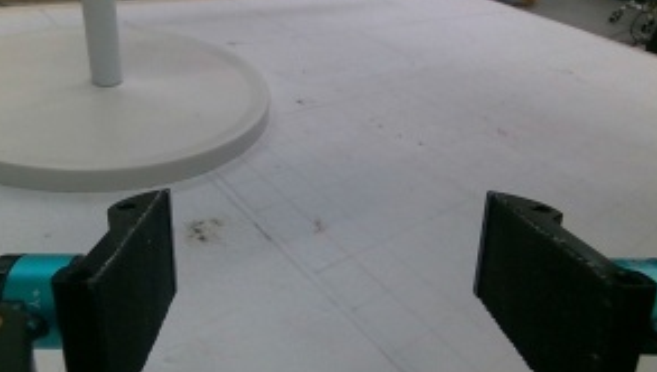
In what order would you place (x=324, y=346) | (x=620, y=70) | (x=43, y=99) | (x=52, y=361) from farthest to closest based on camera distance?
(x=620, y=70) > (x=43, y=99) > (x=324, y=346) > (x=52, y=361)

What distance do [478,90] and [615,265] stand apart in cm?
36.7

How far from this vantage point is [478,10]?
683 mm

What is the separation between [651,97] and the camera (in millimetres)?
490

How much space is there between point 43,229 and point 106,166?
1.62 inches

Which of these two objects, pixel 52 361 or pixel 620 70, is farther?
pixel 620 70

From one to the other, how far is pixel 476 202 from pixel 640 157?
171 millimetres

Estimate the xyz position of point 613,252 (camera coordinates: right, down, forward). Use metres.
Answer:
(0.145, 0.034, 0.264)

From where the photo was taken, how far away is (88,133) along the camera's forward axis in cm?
24.6

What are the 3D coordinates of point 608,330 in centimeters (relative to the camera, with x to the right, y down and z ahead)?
(4.1, 2.1, 7.4)

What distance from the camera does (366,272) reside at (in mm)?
215

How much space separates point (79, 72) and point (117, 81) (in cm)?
3.1

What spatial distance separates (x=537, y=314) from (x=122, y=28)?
378 mm

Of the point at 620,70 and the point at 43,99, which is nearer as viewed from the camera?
the point at 43,99

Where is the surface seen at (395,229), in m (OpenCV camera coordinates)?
(0.032, 0.022, 0.245)

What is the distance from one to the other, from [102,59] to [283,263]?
0.18 meters

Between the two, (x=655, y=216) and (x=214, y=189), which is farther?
(x=655, y=216)

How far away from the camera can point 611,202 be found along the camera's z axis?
307mm

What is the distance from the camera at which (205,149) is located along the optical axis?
0.832 feet

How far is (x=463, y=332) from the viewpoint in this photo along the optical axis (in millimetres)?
197

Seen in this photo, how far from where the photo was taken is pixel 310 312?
0.623ft

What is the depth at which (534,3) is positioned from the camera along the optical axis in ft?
12.37

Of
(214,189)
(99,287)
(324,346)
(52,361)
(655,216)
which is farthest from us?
(655,216)
